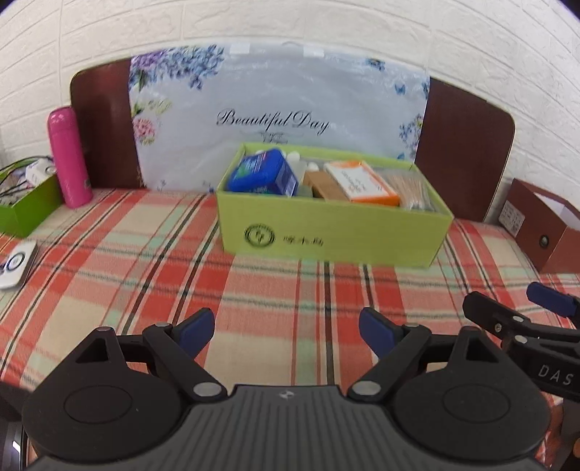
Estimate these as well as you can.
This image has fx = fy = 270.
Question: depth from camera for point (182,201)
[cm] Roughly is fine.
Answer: 42

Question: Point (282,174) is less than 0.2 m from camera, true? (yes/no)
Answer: No

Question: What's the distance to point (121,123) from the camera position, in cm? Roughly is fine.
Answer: 38

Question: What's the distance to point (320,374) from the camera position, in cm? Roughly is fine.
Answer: 22

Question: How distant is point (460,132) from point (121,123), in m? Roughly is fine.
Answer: 0.59

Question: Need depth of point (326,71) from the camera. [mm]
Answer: 329

